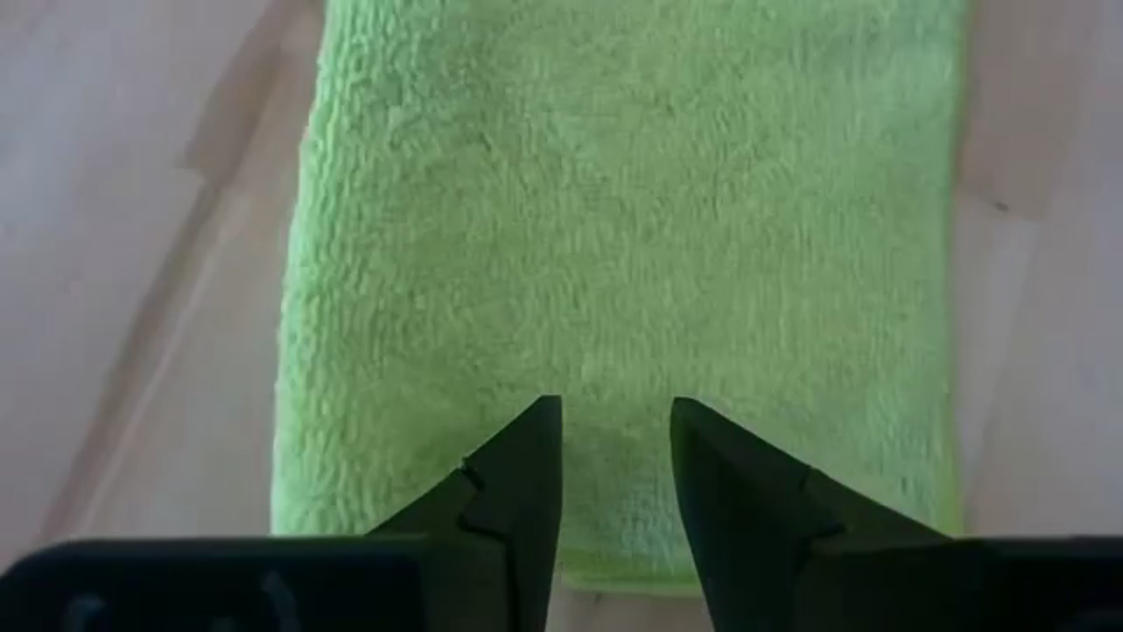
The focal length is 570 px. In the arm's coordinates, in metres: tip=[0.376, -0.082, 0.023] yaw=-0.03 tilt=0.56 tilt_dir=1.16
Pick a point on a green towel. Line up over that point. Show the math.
Green towel: at (622, 220)
Going straight down, the gripper lands at: (605, 420)
Gap right in the image ≈ 0.004 m
Gap up in the image ≈ 0.043 m
Image right, in the arm's axes = (cos(yaw), sin(yaw)) = (cos(-0.03), sin(-0.03)) = (1.000, -0.030)
Image up, in the arm's axes = (-sin(yaw), cos(yaw)) = (0.030, 1.000)
Move = gap right · image right + gap up · image up = 0.004 · (1.000, -0.030) + 0.043 · (0.030, 1.000) = (0.005, 0.043) m
New position = tip + move = (0.376, -0.082) + (0.005, 0.043) = (0.381, -0.039) m
Length of the move = √(0.005² + 0.043²) = 0.043 m
Lined up already (within 0.02 m)? 0.043 ≥ 0.02, so no
